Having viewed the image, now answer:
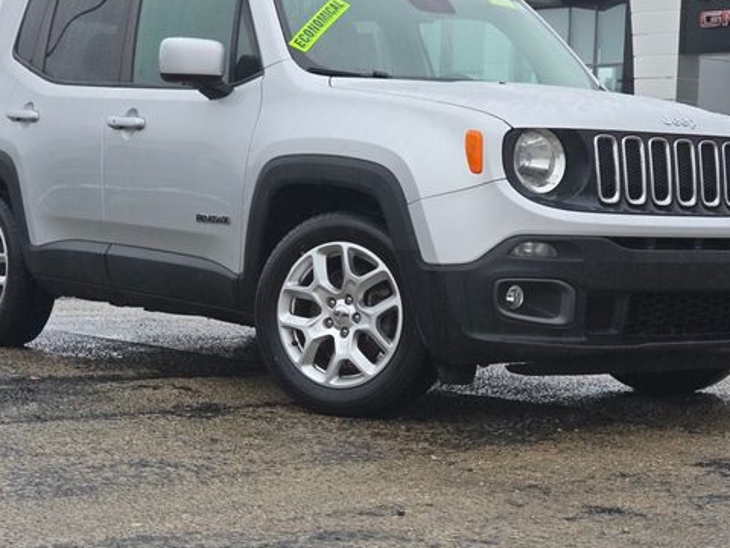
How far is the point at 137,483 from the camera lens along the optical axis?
16.5 ft

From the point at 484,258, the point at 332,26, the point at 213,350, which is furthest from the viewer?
the point at 213,350

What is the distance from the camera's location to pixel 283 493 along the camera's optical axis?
16.1 ft

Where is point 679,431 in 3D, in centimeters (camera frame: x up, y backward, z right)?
(-61, -636, 122)

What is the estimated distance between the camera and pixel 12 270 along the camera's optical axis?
813 cm

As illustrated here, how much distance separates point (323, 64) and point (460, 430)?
1.68 meters

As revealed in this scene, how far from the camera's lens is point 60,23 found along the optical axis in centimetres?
823

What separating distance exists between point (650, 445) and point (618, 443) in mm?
117

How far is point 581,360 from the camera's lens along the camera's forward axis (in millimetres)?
6052

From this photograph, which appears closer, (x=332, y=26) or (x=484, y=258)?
(x=484, y=258)

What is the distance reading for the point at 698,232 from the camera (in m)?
6.18

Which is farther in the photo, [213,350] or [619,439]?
[213,350]

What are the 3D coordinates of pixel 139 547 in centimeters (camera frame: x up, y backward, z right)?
(-70, -423, -58)

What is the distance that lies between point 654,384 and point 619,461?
182 centimetres

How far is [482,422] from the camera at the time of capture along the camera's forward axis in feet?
21.0

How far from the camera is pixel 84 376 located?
23.9ft

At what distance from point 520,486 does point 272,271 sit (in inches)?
68.9

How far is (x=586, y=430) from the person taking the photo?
249 inches

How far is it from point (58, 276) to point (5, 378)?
2.63ft

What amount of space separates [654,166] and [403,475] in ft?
5.63

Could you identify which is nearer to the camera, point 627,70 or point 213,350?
point 213,350

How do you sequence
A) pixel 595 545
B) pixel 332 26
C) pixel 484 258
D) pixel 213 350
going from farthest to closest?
pixel 213 350
pixel 332 26
pixel 484 258
pixel 595 545

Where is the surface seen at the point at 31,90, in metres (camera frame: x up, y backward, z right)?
(0.91, -8.12, -1.65)
